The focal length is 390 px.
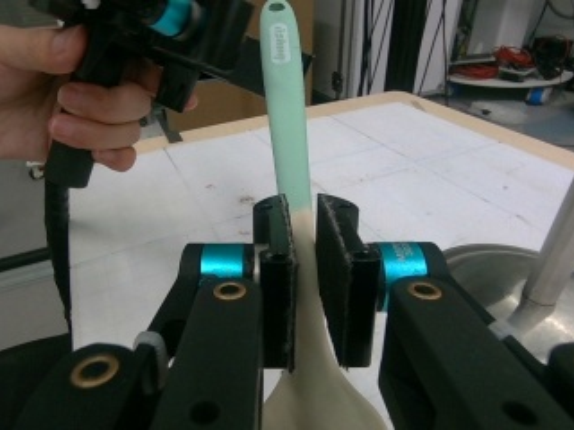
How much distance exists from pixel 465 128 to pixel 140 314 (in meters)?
0.480

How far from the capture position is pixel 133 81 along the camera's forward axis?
0.735 ft

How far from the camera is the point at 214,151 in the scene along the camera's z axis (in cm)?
50.2

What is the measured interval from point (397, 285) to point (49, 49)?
20.4 cm

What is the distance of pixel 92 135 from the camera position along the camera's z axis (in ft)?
0.716

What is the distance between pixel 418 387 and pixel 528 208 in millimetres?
371

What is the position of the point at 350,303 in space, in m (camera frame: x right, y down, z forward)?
(0.012, 0.017, 0.077)

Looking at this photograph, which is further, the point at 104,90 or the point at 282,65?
the point at 104,90

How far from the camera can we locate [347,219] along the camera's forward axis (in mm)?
93

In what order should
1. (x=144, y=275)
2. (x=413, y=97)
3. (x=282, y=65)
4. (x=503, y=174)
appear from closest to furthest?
(x=282, y=65) < (x=144, y=275) < (x=503, y=174) < (x=413, y=97)

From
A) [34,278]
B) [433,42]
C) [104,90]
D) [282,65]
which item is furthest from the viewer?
[433,42]

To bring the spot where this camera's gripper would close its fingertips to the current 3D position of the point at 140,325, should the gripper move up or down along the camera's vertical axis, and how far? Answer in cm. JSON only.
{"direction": "down", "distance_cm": 6.9}

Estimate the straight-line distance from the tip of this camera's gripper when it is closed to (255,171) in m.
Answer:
0.344

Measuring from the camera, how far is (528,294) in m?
0.253

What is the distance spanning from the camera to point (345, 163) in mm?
459

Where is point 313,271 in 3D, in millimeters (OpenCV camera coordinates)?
(7, 16, 112)

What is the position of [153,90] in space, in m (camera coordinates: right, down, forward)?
(-0.081, -0.076, 0.231)

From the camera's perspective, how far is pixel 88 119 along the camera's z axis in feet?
0.708

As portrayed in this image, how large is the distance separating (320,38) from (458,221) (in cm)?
232.0

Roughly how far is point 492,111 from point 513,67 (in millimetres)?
517

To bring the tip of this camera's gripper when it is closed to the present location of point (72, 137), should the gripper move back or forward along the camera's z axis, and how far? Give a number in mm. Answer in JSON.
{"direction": "forward", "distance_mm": 102}

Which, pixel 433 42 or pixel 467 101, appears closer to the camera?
pixel 433 42

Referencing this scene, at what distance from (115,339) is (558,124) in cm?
298.7

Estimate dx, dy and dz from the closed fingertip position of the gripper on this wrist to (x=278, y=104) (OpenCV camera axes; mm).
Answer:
(-4, -41, 9)

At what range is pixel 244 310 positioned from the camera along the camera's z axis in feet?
0.203

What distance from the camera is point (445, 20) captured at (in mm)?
2549

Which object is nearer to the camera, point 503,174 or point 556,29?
point 503,174
